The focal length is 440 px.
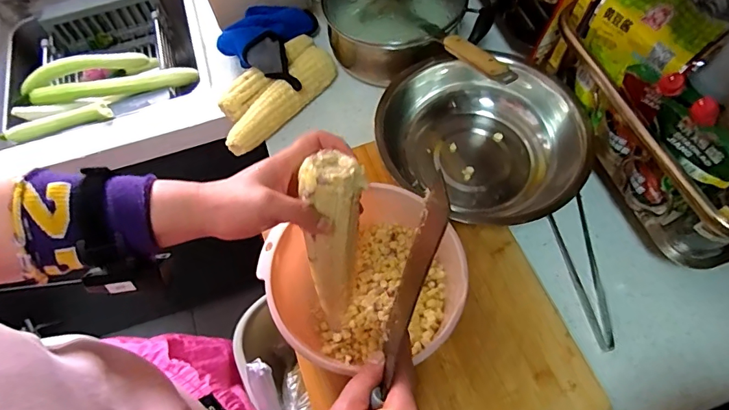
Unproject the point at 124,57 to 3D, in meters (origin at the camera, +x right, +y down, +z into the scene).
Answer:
(-0.418, -0.257, 0.763)

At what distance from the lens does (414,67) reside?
0.595 metres

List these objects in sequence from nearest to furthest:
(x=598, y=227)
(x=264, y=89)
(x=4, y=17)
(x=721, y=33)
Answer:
(x=721, y=33), (x=598, y=227), (x=264, y=89), (x=4, y=17)

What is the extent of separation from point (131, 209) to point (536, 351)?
43.6cm

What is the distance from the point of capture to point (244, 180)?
364 mm

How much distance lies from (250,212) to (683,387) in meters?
0.497

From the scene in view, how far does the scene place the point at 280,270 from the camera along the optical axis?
492mm

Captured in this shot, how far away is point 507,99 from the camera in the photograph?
579mm

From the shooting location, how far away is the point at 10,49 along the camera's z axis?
0.908m

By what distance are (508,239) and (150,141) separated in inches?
21.70

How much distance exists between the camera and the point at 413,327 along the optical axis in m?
0.473

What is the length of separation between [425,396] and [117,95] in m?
0.692

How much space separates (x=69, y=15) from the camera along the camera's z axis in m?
0.884

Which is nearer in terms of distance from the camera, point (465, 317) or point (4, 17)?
point (465, 317)

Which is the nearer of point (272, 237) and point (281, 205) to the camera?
point (281, 205)

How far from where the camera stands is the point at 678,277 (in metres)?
0.533

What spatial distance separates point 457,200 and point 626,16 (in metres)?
0.280

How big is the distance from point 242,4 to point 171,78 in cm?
17.8

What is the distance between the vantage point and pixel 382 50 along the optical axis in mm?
609

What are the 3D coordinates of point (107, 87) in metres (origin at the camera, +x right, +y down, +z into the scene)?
(-0.443, -0.201, 0.752)

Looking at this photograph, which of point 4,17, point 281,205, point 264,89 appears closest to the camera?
point 281,205

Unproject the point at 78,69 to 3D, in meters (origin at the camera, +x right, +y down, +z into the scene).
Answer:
(-0.496, -0.236, 0.759)

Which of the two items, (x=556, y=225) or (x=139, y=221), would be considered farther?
(x=556, y=225)
